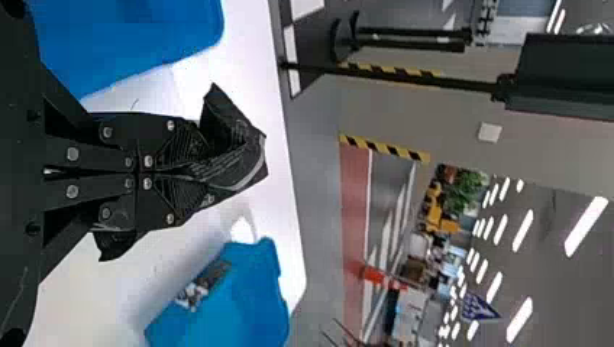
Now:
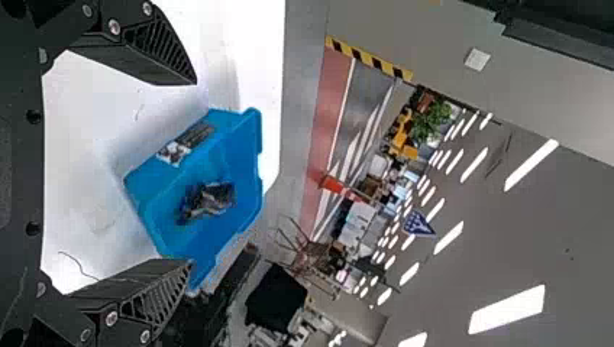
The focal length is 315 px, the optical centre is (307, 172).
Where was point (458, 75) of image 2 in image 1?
[475, 150]
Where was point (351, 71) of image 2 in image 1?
[370, 159]
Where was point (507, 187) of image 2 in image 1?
[569, 250]
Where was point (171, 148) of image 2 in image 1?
[189, 290]
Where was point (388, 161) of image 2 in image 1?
[428, 239]
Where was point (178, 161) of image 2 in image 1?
[196, 305]
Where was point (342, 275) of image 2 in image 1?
out of view
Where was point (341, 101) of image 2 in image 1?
[365, 186]
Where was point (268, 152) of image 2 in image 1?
[292, 266]
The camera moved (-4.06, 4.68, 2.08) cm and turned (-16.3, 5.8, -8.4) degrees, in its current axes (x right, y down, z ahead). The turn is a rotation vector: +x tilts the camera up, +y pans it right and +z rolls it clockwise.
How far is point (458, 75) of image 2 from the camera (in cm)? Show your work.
In image 1: (475, 150)
Lens distortion: small
Corrected for the turn = (475, 150) rotated by (16.3, -5.8, 8.4) degrees = (451, 83)
Shift in y = 83 - 75 = 8 px, too small to triangulate
Estimated depth ≈ 227.9 cm
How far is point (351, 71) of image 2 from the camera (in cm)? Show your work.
In image 1: (370, 159)
Lens distortion: small
Corrected for the turn = (370, 159) rotated by (16.3, -5.8, 8.4) degrees = (348, 74)
Shift in x = 348 - 351 = -3 px, too small to triangulate
Estimated depth ≈ 375.5 cm
